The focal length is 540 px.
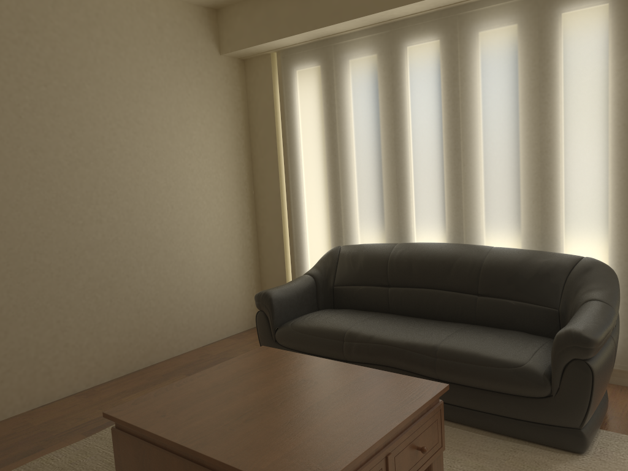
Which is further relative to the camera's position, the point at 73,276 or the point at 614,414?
the point at 73,276

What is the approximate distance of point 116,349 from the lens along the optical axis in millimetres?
4214

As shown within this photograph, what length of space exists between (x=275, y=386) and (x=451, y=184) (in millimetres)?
2164

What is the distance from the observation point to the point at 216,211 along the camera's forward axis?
4.97 m

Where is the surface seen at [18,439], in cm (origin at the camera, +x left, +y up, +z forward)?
(179, -123, 329)

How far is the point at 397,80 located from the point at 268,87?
4.50 ft

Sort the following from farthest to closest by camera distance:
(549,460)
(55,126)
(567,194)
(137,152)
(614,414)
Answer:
(137,152)
(55,126)
(567,194)
(614,414)
(549,460)

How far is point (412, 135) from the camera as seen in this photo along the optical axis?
4.19 metres

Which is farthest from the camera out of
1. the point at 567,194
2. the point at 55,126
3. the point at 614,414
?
the point at 55,126

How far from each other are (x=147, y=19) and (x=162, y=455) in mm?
3471

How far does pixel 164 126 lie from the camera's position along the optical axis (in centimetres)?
452

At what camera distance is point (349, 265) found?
13.9 feet

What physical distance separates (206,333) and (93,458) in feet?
6.47

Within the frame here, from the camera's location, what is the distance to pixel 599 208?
11.3ft

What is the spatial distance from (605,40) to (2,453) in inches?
170

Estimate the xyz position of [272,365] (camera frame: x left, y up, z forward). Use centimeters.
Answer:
(22, -69, 291)

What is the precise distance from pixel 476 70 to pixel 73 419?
11.8 feet

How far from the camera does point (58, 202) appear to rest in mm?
3834

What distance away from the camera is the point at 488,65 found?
3758mm

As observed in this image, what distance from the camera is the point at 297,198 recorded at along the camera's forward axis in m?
4.99

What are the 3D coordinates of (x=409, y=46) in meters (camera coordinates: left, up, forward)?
(-0.72, 1.43, 4.10)

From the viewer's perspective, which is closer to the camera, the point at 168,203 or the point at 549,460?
the point at 549,460

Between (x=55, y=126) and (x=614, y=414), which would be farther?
(x=55, y=126)
